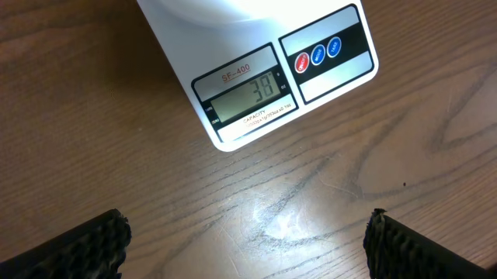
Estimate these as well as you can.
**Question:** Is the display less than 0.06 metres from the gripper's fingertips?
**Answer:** No

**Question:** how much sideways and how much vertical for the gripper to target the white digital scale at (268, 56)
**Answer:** Right 0.014 metres; up 0.045 metres

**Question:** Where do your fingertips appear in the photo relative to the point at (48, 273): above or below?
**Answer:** Above

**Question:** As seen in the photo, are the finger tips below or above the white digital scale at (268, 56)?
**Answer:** Below

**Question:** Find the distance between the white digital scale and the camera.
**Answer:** 0.188 metres

